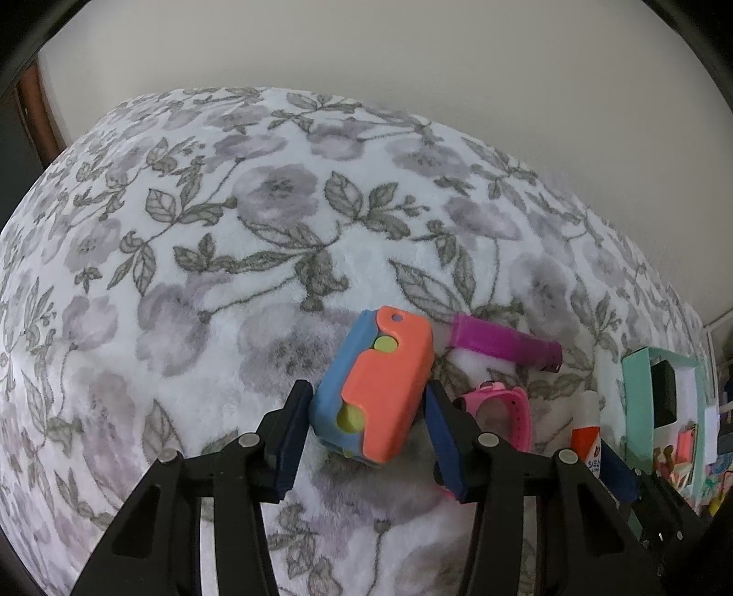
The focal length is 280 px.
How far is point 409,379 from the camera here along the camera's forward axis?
11.0cm

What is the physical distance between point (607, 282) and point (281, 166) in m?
0.315

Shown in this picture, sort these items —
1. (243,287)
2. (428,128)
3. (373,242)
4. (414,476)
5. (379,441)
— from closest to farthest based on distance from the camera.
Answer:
1. (379,441)
2. (414,476)
3. (243,287)
4. (373,242)
5. (428,128)

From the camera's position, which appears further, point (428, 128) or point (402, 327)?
point (428, 128)

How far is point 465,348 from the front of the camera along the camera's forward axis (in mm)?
148

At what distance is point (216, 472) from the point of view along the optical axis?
0.061m

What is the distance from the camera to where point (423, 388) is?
4.66 inches

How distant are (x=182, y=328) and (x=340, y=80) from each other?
32.2 centimetres

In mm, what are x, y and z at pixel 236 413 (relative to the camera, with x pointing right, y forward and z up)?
(-62, 119, -47)

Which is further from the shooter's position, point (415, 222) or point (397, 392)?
point (415, 222)

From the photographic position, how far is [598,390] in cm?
15.2

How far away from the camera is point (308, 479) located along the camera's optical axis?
0.369 ft

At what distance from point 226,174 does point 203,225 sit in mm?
56

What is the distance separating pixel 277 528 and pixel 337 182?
21.8 cm

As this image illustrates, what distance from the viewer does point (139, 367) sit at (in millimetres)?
117

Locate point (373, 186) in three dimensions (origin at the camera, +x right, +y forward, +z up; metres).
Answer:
(0.006, 0.193, 0.095)

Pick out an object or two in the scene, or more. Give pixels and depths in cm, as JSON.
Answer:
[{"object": "floral blanket", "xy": [229, 275], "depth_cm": 14.8}]

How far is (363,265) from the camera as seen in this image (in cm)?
16.3
